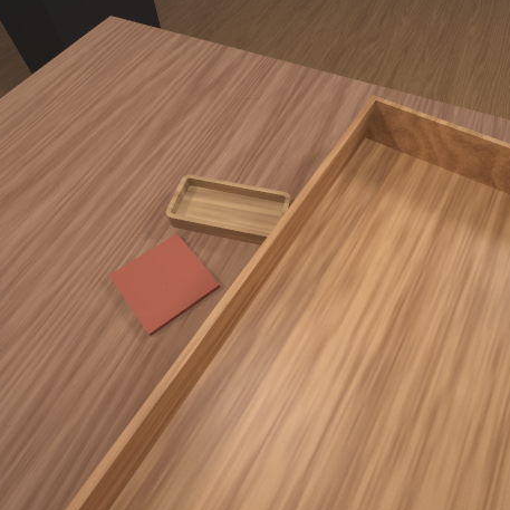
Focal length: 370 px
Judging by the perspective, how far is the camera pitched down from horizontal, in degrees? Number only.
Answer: 59
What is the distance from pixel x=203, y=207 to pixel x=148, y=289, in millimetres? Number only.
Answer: 68
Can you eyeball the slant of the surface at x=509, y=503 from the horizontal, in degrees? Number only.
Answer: 0
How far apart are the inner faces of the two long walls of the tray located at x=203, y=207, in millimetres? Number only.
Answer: 32
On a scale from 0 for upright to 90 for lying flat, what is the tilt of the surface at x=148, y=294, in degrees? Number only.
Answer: 90
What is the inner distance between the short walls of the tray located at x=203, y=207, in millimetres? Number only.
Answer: 71
